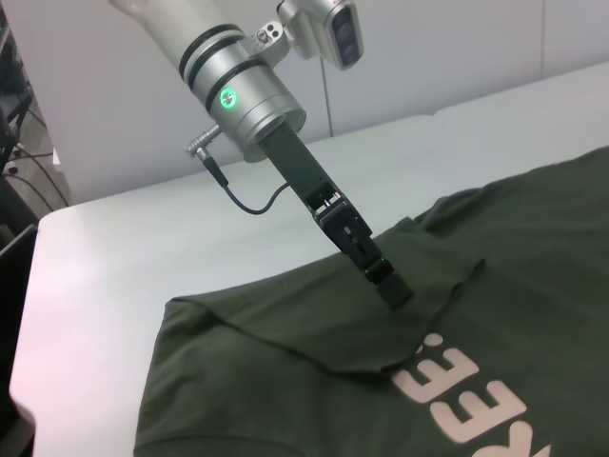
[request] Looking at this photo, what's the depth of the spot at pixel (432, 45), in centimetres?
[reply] 90.8
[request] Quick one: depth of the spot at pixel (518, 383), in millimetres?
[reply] 387
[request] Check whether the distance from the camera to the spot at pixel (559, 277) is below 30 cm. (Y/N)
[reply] N
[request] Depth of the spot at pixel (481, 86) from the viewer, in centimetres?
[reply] 96.8
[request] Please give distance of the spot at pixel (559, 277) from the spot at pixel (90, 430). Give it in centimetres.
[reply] 38.6
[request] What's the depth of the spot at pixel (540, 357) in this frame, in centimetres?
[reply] 40.4
